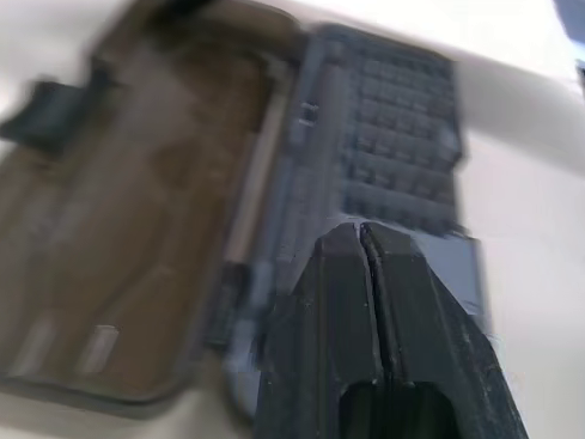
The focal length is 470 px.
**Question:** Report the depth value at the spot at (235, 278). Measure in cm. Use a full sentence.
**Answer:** The spot at (235, 278) sits 14.3 centimeters from the camera.

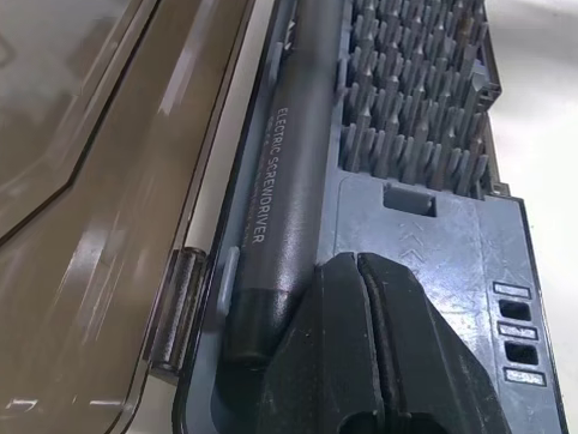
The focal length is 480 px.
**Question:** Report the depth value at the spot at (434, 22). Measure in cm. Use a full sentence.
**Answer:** The spot at (434, 22) sits 16.6 centimeters from the camera.

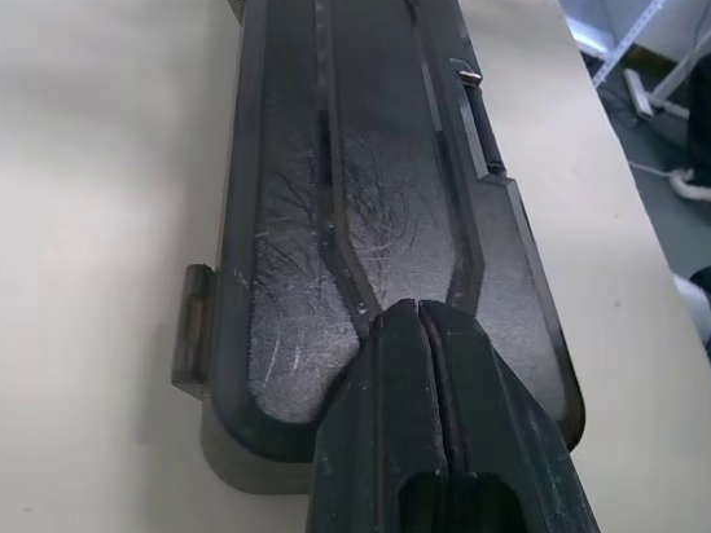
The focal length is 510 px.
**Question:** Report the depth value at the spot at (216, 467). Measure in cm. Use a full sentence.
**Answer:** The spot at (216, 467) sits 9.3 centimeters from the camera.

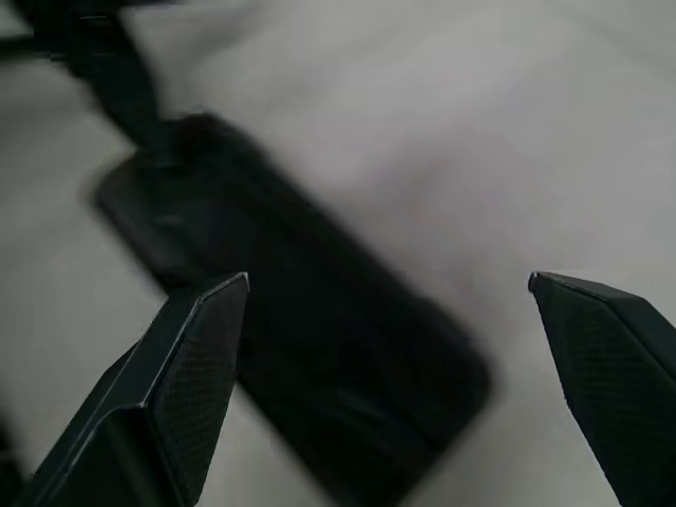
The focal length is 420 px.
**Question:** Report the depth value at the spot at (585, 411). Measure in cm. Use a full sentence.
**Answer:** The spot at (585, 411) sits 8.0 centimeters from the camera.

